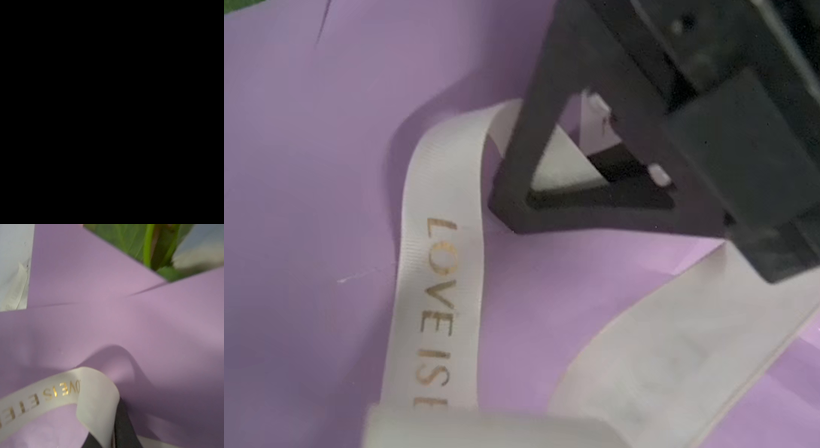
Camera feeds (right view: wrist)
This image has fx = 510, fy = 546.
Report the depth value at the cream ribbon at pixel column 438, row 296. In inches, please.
about 6.0 in
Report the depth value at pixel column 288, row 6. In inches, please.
about 6.6 in
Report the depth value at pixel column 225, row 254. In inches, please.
about 6.3 in
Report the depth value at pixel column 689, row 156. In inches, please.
about 3.4 in
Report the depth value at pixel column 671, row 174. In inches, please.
about 4.5 in
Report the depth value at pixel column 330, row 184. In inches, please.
about 6.6 in
